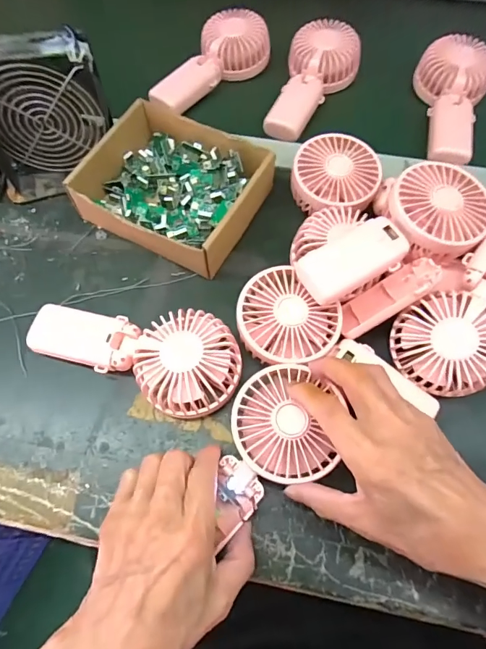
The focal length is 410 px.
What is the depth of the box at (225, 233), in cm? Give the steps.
Endpoints: (93, 148), (250, 223)
Physical size ≈ 18.3 cm
Size in the image = √((250 - 93)² + (223 - 148)²) = 174 px
Depth = focal length × physical size / size in the image = 410 × 18.3 / 174 = 43.1 cm
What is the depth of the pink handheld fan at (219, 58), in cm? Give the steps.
Endpoints: (257, 13), (175, 112)
Physical size ≈ 16.4 cm
Size in the image = √((257 - 175)² + (112 - 13)²) = 129 px
Depth = focal length × physical size / size in the image = 410 × 16.4 / 129 = 52.1 cm
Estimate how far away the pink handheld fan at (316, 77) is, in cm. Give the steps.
Endpoints: (337, 20), (294, 141)
Physical size ≈ 16.2 cm
Size in the image = √((337 - 294)² + (141 - 20)²) = 128 px
Depth = focal length × physical size / size in the image = 410 × 16.2 / 128 = 51.9 cm
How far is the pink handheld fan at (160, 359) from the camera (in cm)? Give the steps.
Endpoints: (28, 347), (241, 357)
Physical size ≈ 18.5 cm
Size in the image = √((241 - 28)² + (357 - 347)²) = 213 px
Depth = focal length × physical size / size in the image = 410 × 18.5 / 213 = 35.6 cm
